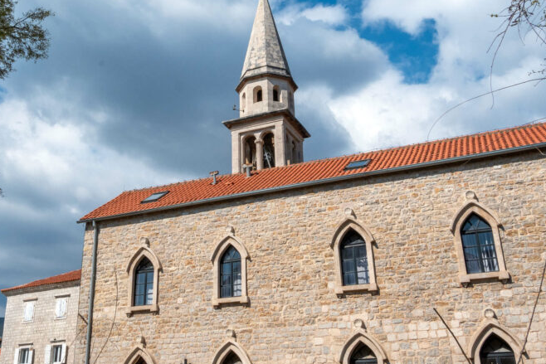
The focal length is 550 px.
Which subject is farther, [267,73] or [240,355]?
[267,73]

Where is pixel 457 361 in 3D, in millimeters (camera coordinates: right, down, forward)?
(4279, 4152, 12884)

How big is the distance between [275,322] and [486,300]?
5.31 meters

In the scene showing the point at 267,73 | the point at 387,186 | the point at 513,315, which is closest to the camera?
the point at 513,315

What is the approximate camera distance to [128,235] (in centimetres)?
1769

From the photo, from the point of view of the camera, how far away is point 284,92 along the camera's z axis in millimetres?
28869

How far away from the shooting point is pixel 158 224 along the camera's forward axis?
17368 mm

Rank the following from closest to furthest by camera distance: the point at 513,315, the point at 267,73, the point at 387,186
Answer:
the point at 513,315, the point at 387,186, the point at 267,73

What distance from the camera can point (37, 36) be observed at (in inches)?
348

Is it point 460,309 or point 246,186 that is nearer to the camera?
point 460,309

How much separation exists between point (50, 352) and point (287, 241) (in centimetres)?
1574

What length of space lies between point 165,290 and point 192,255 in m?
1.30

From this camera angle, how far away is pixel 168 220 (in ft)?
56.6

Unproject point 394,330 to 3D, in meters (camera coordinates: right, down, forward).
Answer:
(2.99, 3.65, 13.64)

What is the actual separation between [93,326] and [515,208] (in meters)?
12.6

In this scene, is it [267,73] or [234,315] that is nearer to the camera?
[234,315]

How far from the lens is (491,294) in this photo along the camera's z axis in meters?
13.1

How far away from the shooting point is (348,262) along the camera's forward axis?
1479 cm

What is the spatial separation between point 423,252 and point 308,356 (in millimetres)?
3958

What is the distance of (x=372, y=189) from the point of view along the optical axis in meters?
15.1

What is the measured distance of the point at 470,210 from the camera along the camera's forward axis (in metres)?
14.0

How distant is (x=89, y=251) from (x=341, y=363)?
913 cm

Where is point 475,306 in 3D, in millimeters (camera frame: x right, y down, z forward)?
(4789, 2948, 13163)
